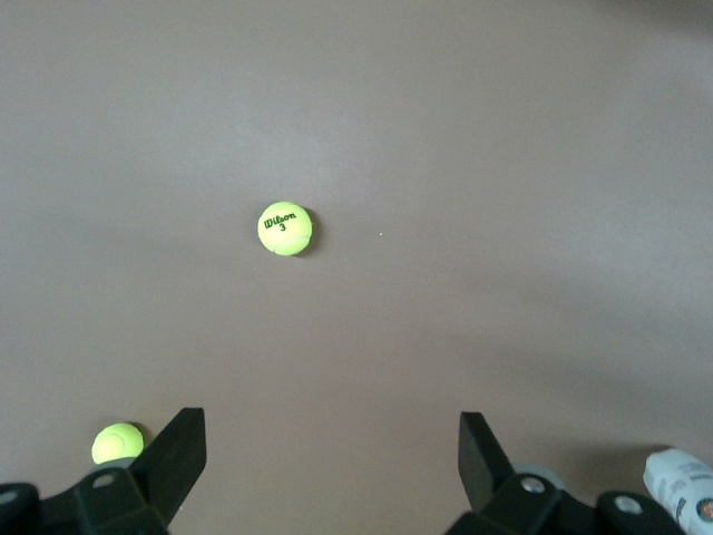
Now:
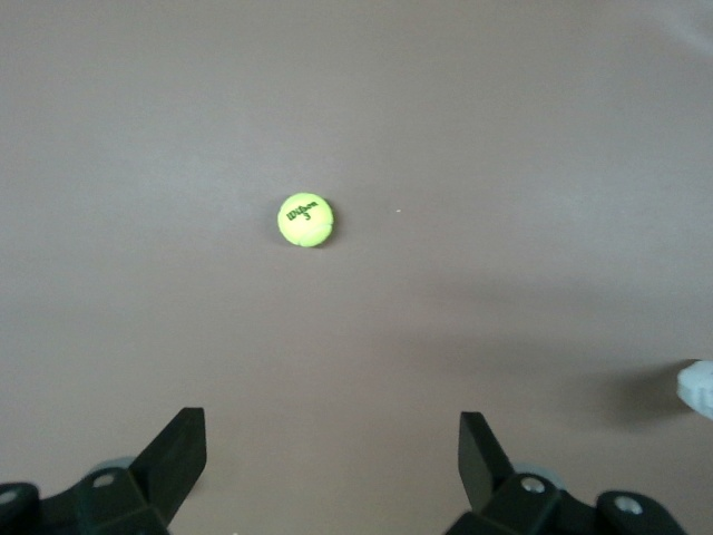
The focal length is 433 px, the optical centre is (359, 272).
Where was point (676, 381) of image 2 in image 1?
[645, 464]
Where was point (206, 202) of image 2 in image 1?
[199, 193]
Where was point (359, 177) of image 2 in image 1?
[347, 193]
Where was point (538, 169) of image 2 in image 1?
[534, 215]
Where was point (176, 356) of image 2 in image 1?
[152, 333]
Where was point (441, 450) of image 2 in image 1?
[385, 477]
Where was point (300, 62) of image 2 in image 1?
[307, 69]
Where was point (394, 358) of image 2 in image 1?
[354, 377]
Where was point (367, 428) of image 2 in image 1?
[316, 439]
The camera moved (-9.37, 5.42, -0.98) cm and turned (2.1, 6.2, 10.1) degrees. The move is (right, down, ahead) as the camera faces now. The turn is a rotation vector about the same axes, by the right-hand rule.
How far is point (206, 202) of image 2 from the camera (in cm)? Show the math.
In image 1: (199, 193)
Lens distortion: small
With the camera's turn undone = (199, 193) rotated by (-2.1, -6.2, -10.1) degrees = (134, 240)
Shift in x = 134 − 206 = -72 px
Pixels from centre = 134 − 359 = -225 px
Depth = (focal length × move right − pixels from centre × move ahead) ÷ shift = (433 × (-9.37) − (-225) × (-0.98)) ÷ (-72) = (-4057.21 − 220.5) ÷ (-72) = -4277.71 ÷ (-72) = 59.4 cm
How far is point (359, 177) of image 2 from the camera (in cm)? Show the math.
In image 1: (347, 193)
Lens distortion: small
With the camera's turn undone = (347, 193) rotated by (-2.1, -6.2, -10.1) degrees = (288, 216)
Shift in x = 288 − 359 = -71 px
Pixels from centre = 288 − 359 = -71 px
Depth = (focal length × move right − pixels from centre × move ahead) ÷ shift = (433 × (-9.37) − (-71) × (-0.98)) ÷ (-71) = (-4057.21 − 69.58) ÷ (-71) = -4126.79 ÷ (-71) = 58.1 cm
